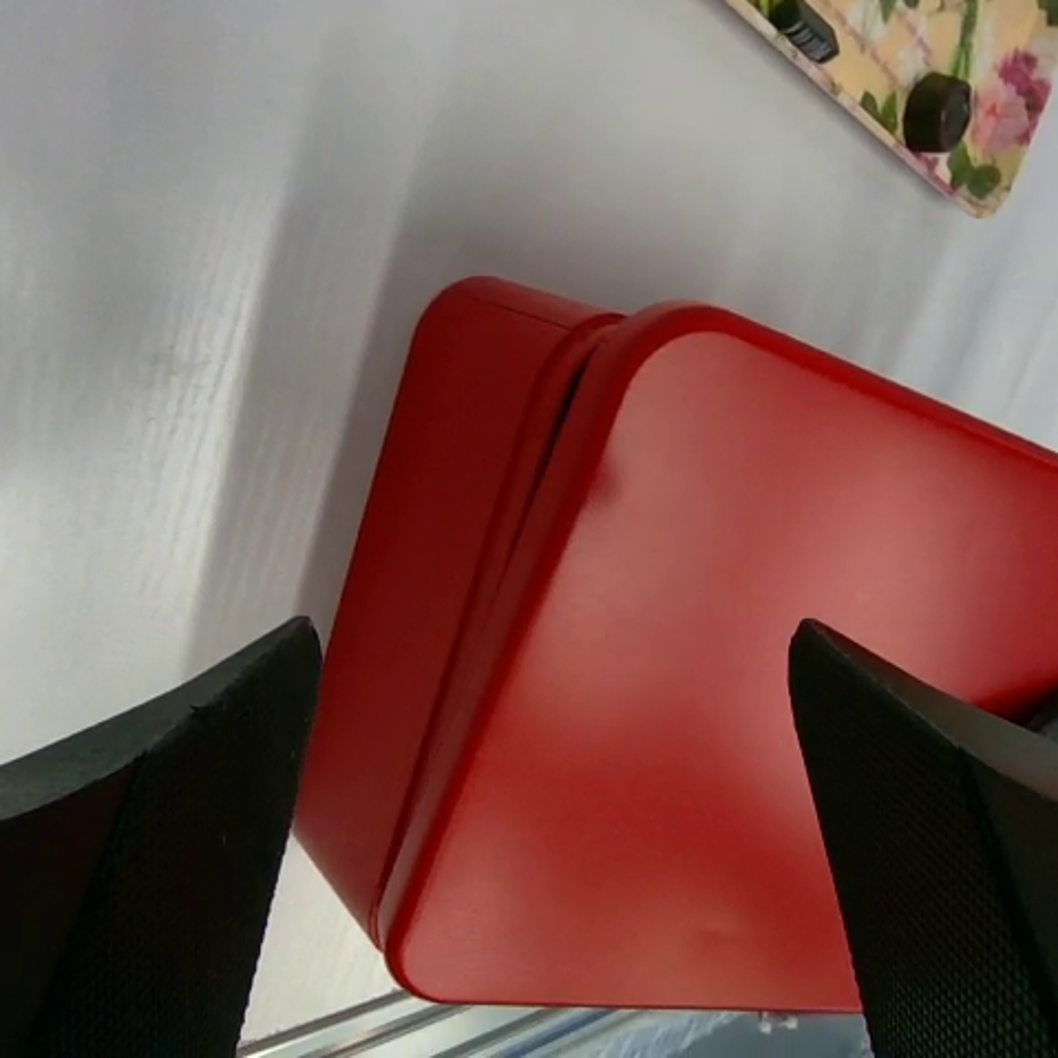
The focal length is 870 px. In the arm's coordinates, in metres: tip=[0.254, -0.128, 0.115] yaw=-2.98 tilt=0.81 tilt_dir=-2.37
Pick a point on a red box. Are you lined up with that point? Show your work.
Red box: at (557, 813)
Where the gripper would land if lowered straight down: (288, 472)
Offset right in the picture ≈ 0.015 m
Offset up in the picture ≈ -0.061 m
Picture right, in the arm's axes = (cos(yaw), sin(yaw)) = (cos(-2.98), sin(-2.98)) = (-0.987, -0.161)
Picture up, in the arm's axes = (-sin(yaw), cos(yaw)) = (0.161, -0.987)
Move = offset right × picture right + offset up × picture up = 0.015 × (-0.987, -0.161) + (-0.061) × (0.161, -0.987) = (-0.025, 0.058) m
Goal = tip + move = (0.254, -0.128) + (-0.025, 0.058) = (0.229, -0.070) m
Distance to move = √((-0.025)² + 0.058²) = 0.063 m
Lined up (within 0.02 m)? 0.063 ≥ 0.02, so no
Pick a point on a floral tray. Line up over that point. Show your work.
Floral tray: at (866, 51)
Where the gripper would land if lowered straight down: (288, 472)
Offset right in the picture ≈ 0.225 m
Offset up in the picture ≈ 0.104 m
Picture right, in the arm's axes = (cos(yaw), sin(yaw)) = (cos(-2.98), sin(-2.98)) = (-0.987, -0.161)
Picture up, in the arm's axes = (-sin(yaw), cos(yaw)) = (0.161, -0.987)
Move = offset right × picture right + offset up × picture up = 0.225 × (-0.987, -0.161) + 0.104 × (0.161, -0.987) = (-0.205, -0.139) m
Goal = tip + move = (0.254, -0.128) + (-0.205, -0.139) = (0.049, -0.267) m
Distance to move = √((-0.205)² + (-0.139)²) = 0.248 m
Lined up before moving (within 0.02 m)? 0.248 ≥ 0.02, so no
